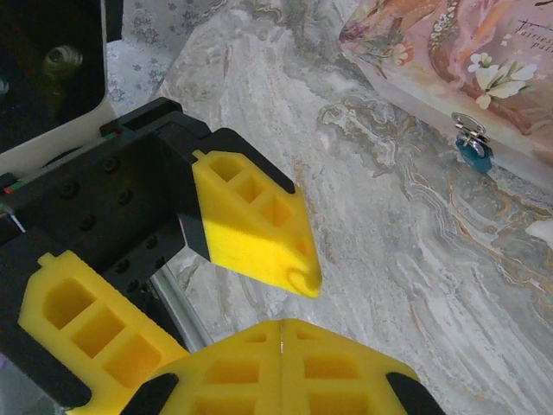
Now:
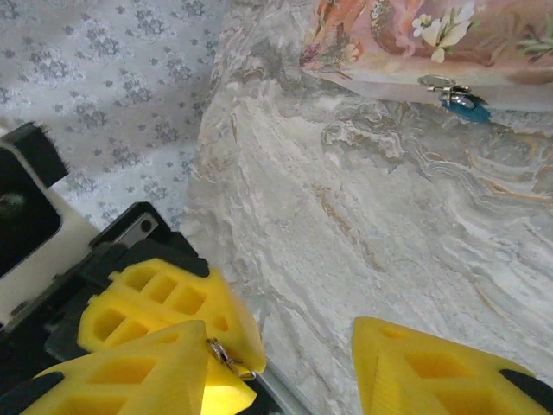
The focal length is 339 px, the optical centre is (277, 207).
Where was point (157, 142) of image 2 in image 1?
[131, 37]
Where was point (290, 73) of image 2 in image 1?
[310, 32]
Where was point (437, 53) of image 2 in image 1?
[483, 98]
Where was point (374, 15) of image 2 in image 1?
[437, 27]
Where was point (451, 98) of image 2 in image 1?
[470, 141]
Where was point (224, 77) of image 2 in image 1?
[233, 0]
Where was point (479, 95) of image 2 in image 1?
[491, 147]
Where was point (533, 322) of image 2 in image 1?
[445, 347]
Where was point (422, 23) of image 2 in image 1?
[480, 61]
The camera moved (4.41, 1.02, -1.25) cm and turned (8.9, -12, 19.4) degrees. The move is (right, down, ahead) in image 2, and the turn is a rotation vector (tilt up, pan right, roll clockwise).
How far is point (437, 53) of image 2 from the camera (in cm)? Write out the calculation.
Match in image 1: (483, 98)
Lens distortion: small
Corrected for the turn = (483, 98) rotated by (-8.9, 12, -19.4) degrees = (531, 62)
Parallax in x = 531 - 437 = 94 px
Pixels from centre = 531 - 277 = 254 px
Depth = (focal length * move right - pixels from centre * move ahead) / parallax = (339 * 4.41 - 254 * (-1.25)) / 94 = (1494.99 - (-317.5)) / 94 = 1812.49 / 94 = 19.3 cm
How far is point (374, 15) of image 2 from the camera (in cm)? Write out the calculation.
Match in image 1: (437, 27)
Lens distortion: small
Corrected for the turn = (437, 27) rotated by (-8.9, 12, -19.4) degrees = (449, 20)
Parallax in x = 449 - 374 = 75 px
Pixels from centre = 449 - 277 = 172 px
Depth = (focal length * move right - pixels from centre * move ahead) / parallax = (339 * 4.41 - 172 * (-1.25)) / 75 = (1494.99 - (-215)) / 75 = 1709.99 / 75 = 22.8 cm
